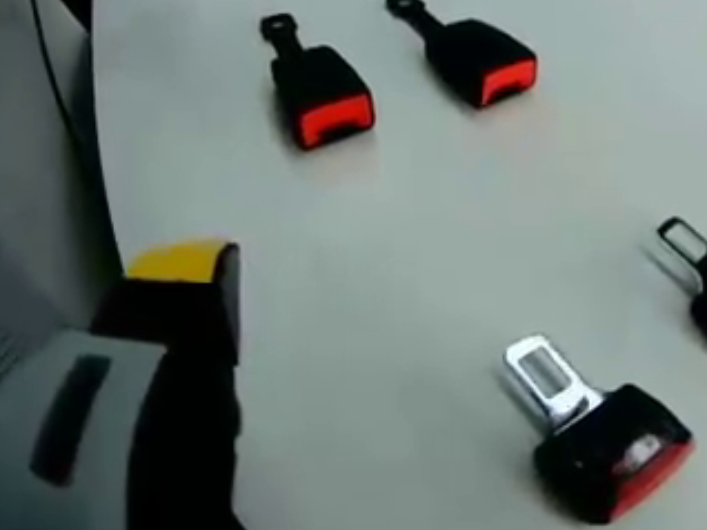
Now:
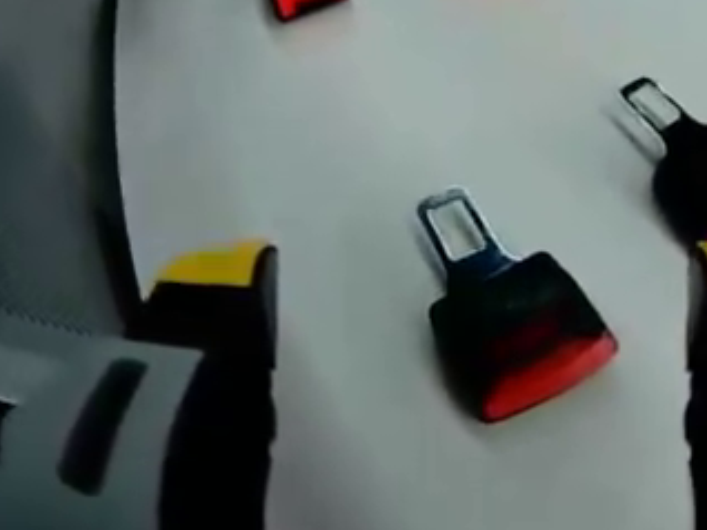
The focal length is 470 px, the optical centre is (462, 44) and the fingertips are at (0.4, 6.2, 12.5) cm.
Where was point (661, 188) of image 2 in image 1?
[698, 315]
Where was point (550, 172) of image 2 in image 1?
[605, 309]
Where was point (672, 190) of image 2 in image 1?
out of view
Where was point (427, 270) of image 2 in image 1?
[519, 412]
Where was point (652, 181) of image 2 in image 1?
[691, 310]
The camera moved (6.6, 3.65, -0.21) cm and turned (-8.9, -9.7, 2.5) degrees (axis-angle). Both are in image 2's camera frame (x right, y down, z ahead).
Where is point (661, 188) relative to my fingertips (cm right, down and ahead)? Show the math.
In image 1: (698, 315)
Lens distortion: too large to triangulate
Depth ~ 17.4 cm
Right of the camera ~ 8.1 cm
Down from the camera ~ 5.9 cm
Offset = (right, down, depth) - fingertips = (8.1, 5.9, 17.4) - (0.4, 6.2, 12.5) = (7.7, -0.3, 4.9) cm
Between the fingers? no
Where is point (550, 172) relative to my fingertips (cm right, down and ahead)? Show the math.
In image 1: (605, 309)
Lens distortion: too large to triangulate
Depth ~ 19.5 cm
Right of the camera ~ 3.8 cm
Down from the camera ~ 5.5 cm
Offset = (right, down, depth) - fingertips = (3.8, 5.5, 19.5) - (0.4, 6.2, 12.5) = (3.4, -0.7, 7.0) cm
Between the fingers? no
